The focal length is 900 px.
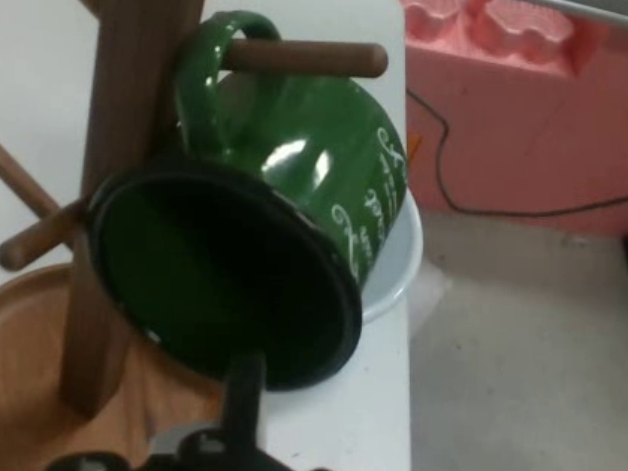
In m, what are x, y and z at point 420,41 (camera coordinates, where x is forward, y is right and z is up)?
(1.132, 0.135, 0.246)

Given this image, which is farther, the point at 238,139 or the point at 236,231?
the point at 236,231

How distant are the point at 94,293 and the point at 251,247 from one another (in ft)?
0.302

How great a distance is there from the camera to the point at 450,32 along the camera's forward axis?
1.134m

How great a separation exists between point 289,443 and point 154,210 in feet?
0.776

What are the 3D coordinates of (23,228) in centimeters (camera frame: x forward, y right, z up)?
(53.5, -17.1, 0.5)

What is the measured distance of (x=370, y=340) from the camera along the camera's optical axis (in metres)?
0.550

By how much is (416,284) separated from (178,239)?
1013 millimetres

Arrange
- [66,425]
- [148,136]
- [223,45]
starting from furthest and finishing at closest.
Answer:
[66,425] > [148,136] > [223,45]

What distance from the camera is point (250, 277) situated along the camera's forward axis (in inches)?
12.70

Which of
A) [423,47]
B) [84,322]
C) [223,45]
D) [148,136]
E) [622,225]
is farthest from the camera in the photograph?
[622,225]

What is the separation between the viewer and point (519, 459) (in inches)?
46.69

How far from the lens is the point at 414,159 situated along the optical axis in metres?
1.309

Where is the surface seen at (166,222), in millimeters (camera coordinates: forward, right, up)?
(309, -50, 5)

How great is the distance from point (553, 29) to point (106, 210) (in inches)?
37.98

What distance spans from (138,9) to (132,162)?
0.065 metres

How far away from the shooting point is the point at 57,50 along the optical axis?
617 millimetres

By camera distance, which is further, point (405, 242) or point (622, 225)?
point (622, 225)

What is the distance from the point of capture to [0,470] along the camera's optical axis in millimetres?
445

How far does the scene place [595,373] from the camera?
1.289 m

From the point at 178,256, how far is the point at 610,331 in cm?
113.8

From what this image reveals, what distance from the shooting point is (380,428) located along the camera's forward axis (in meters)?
0.518
